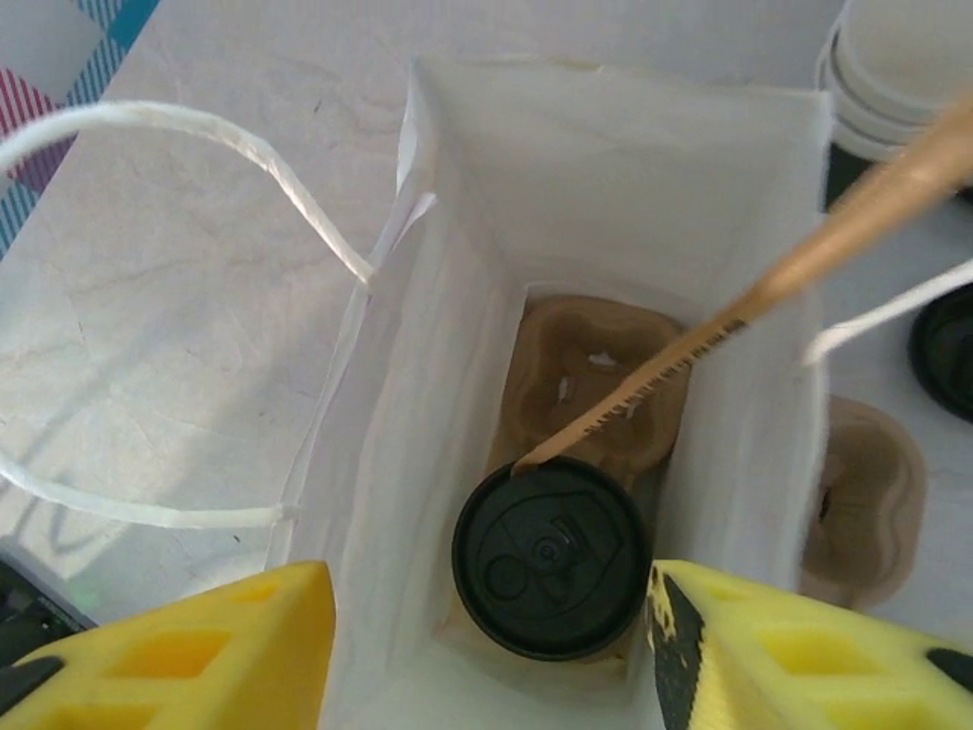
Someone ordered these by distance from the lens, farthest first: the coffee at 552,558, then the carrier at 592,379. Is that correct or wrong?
wrong

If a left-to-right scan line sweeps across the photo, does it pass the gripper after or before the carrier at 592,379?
before

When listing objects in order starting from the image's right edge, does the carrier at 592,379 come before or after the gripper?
before

